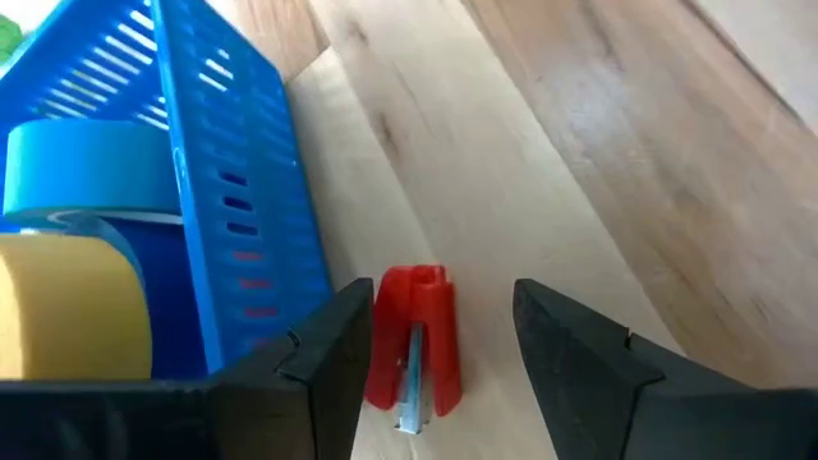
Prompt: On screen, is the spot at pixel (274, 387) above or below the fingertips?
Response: Below

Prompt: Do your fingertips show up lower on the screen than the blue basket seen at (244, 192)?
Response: Yes

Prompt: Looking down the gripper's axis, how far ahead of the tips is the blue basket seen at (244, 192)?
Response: 1.0 centimetres

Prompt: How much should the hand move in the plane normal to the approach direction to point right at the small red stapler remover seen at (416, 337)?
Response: Left 0.9 centimetres, then down 0.9 centimetres

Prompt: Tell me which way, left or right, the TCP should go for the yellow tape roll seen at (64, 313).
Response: Left

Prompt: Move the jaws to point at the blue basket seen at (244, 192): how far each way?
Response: Left 5.4 centimetres, then up 2.9 centimetres

